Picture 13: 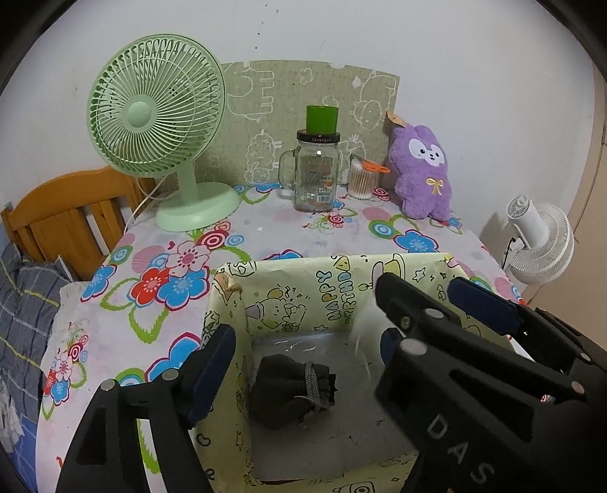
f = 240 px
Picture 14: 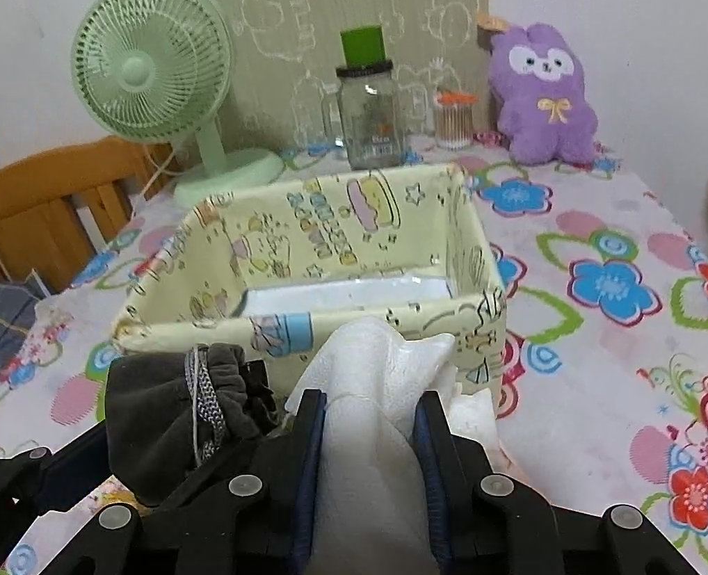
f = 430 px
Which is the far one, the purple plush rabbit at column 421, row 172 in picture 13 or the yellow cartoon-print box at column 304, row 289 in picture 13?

the purple plush rabbit

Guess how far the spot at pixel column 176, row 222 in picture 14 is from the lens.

roughly 21.0 in

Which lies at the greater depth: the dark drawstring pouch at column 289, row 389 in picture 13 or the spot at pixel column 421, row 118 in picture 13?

the spot at pixel column 421, row 118 in picture 13

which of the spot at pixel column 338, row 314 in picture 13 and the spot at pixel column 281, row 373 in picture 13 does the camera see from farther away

the spot at pixel column 338, row 314 in picture 13

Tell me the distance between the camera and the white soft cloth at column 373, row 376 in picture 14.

roughly 4.3 in

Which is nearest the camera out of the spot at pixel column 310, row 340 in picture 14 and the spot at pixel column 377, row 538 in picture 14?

the spot at pixel column 377, row 538 in picture 14

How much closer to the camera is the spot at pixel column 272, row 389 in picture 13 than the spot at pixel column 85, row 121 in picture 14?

20.8 in

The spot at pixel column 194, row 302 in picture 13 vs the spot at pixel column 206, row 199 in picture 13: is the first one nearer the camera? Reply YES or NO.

YES

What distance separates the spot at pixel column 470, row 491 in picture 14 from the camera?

roughly 2.9 in

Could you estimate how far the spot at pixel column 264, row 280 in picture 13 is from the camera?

roughly 6.5 in

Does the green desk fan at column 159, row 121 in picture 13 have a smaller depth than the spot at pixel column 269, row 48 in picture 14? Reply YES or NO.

YES

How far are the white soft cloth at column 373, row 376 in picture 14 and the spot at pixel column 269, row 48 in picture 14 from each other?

roughly 25.0 in

